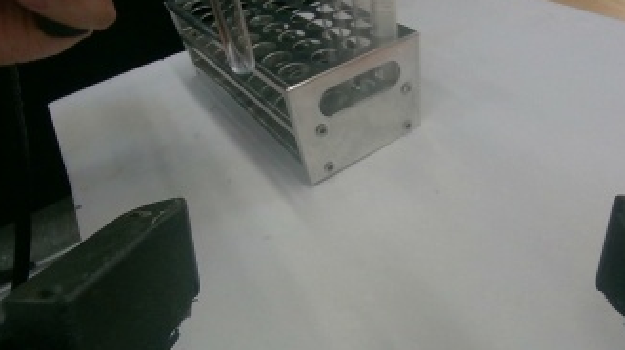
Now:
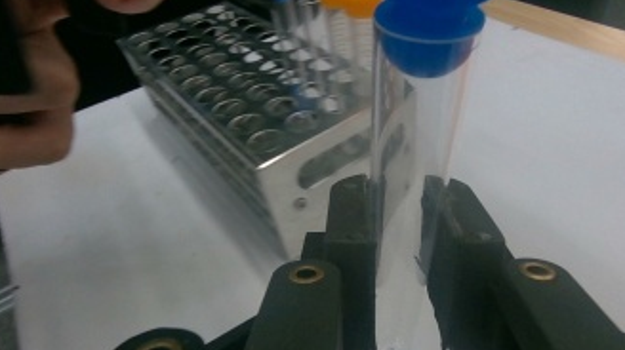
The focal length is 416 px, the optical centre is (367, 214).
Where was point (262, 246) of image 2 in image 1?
[286, 172]
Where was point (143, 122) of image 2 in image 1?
[185, 80]
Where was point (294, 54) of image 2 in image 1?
[319, 7]
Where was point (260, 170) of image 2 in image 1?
[288, 92]
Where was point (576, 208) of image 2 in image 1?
[572, 144]
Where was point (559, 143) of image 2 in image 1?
[561, 92]
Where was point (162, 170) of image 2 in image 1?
[201, 116]
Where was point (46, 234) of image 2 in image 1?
[102, 167]
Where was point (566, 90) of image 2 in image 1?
[574, 48]
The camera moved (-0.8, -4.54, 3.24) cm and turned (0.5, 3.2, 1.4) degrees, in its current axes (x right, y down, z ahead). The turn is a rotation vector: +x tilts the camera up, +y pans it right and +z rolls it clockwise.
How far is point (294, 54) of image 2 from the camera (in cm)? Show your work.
Same point in image 1: (319, 7)
Lens distortion: small
Corrected for the turn = (319, 7) rotated by (-0.5, -3.2, -1.4) degrees = (290, 11)
Parallax in y = 11 - 54 = -43 px
Pixels from centre = 11 - 214 = -203 px
Depth = (focal length * move down - pixels from centre * move ahead) / parallax = (416 * (-4.54) - (-203) * 3.24) / (-43) = (-1888.64 - (-657.72)) / (-43) = -1230.92 / (-43) = 28.6 cm
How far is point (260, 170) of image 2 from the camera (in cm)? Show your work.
Same point in image 1: (288, 92)
Lens distortion: small
Corrected for the turn = (288, 92) rotated by (-0.5, -3.2, -1.4) degrees = (261, 97)
Parallax in y = 97 - 170 = -73 px
Pixels from centre = 97 - 214 = -117 px
Depth = (focal length * move down - pixels from centre * move ahead) / parallax = (416 * (-4.54) - (-117) * 3.24) / (-73) = (-1888.64 - (-379.08)) / (-73) = -1509.56 / (-73) = 20.7 cm
